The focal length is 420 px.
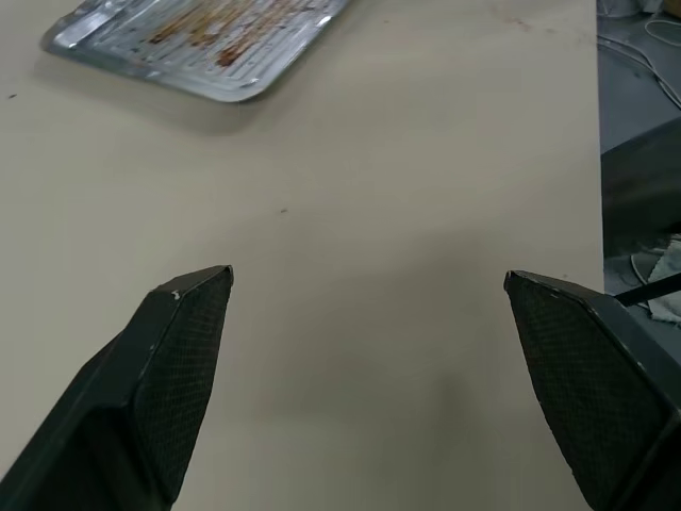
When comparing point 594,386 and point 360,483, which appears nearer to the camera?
point 594,386

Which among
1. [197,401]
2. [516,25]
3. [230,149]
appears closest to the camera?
[197,401]

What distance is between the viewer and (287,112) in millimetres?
175

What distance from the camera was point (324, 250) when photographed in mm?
134

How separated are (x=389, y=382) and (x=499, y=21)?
194mm

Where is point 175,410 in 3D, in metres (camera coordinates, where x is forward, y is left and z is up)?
(0.068, 0.027, -0.025)

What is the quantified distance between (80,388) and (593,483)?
8.1cm

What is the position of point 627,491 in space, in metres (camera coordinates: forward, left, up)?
(0.061, -0.043, -0.035)

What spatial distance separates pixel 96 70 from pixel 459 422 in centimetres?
22.5

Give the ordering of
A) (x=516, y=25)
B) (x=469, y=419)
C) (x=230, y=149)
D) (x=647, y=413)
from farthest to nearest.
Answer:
(x=516, y=25), (x=230, y=149), (x=469, y=419), (x=647, y=413)

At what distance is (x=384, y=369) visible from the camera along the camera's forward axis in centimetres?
11.0

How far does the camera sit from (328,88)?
0.182 meters

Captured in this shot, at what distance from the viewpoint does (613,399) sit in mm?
64

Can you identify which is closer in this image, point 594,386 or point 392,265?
point 594,386

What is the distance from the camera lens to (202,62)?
19.6 centimetres

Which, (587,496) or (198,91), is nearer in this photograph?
(587,496)

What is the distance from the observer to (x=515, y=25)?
0.680ft

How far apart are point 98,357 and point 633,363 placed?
79 mm

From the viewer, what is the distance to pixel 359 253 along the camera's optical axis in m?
0.132

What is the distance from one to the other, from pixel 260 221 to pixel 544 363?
3.78 inches

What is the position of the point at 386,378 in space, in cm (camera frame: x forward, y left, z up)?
(10.9, -1.3, -3.2)

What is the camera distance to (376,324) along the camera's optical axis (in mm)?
117

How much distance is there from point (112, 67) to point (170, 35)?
0.114ft
